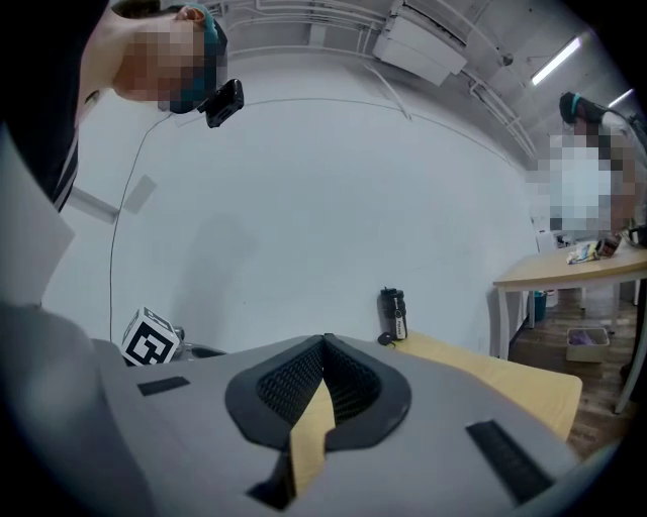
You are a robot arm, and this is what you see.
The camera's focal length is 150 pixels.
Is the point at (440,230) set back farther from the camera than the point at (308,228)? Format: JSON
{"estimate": true}

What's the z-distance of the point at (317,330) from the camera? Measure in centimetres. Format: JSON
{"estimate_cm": 51.9}

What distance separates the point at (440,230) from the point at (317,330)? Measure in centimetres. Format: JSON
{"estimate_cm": 76.1}

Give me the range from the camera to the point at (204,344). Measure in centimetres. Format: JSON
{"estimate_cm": 44.2}

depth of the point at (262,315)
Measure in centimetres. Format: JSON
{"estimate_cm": 50.0}

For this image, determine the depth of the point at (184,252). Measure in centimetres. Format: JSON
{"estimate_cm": 48.3}

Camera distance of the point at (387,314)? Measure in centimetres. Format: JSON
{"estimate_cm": 51.7}

